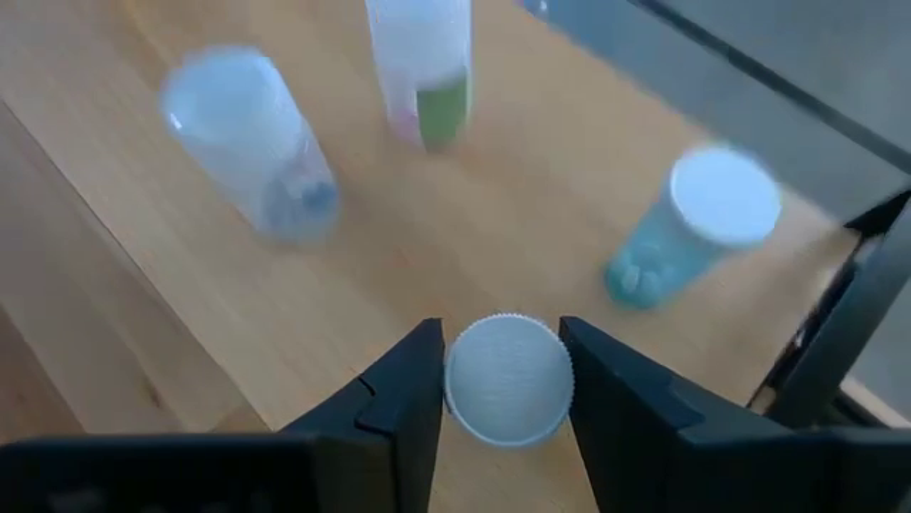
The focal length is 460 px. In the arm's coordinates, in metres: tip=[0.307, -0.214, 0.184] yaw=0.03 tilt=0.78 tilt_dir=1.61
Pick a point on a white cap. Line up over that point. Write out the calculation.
White cap: pixel (507, 382)
Where the gripper would land: (509, 336)
Gap right in the image ≈ -0.002 m
Gap up in the image ≈ -0.014 m
Image right, in the arm's axes = (cos(yaw), sin(yaw)) = (cos(0.03), sin(0.03)) = (1.000, 0.030)
Image up, in the arm's axes = (-sin(yaw), cos(yaw)) = (-0.030, 1.000)
Move = gap right × image right + gap up × image up = -0.002 × (1.000, 0.030) + (-0.014) × (-0.030, 1.000) = (-0.002, -0.014) m
Target = tip + move = (0.307, -0.214) + (-0.002, -0.014) = (0.305, -0.228) m
Distance to move = √((-0.002)² + (-0.014)²) = 0.014 m
Already lined up (within 0.02 m)? 0.014 < 0.02, so yes
